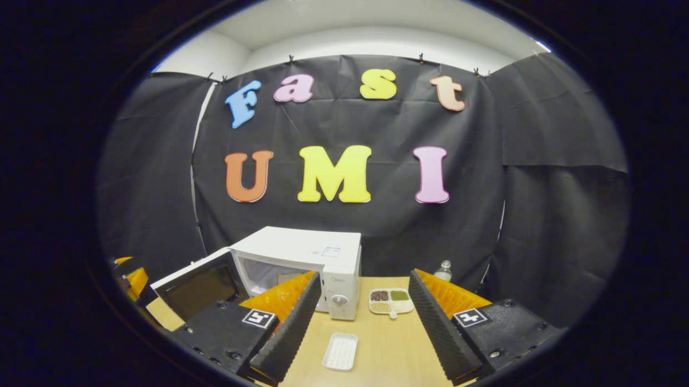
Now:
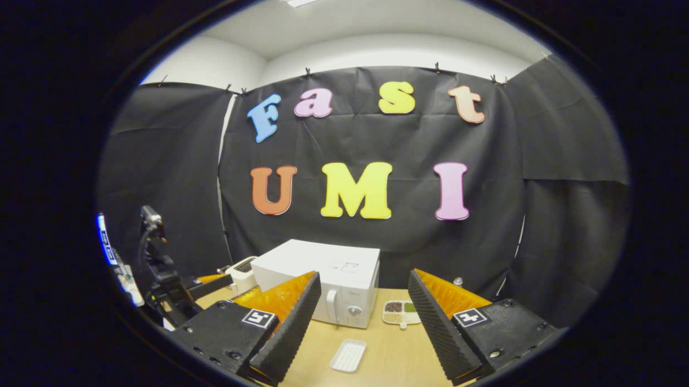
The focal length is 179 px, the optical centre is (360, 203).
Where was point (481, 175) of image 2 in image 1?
[461, 160]
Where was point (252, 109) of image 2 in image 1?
[230, 96]
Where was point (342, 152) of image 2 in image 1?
[320, 136]
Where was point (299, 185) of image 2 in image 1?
[275, 170]
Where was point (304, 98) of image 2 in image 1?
[284, 84]
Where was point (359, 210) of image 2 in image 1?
[338, 194]
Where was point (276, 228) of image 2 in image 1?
[251, 215]
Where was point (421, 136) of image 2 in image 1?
[401, 121]
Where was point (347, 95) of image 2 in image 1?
[328, 81]
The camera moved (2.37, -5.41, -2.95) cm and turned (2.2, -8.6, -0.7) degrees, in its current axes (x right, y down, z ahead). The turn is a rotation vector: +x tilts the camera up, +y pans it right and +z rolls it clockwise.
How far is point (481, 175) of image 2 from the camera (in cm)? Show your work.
Same point in image 1: (461, 160)
Lens distortion: too large to triangulate
Depth by eye ≈ 71.9 cm
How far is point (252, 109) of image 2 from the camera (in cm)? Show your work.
Same point in image 1: (230, 96)
Lens distortion: too large to triangulate
Depth by eye ≈ 88.3 cm
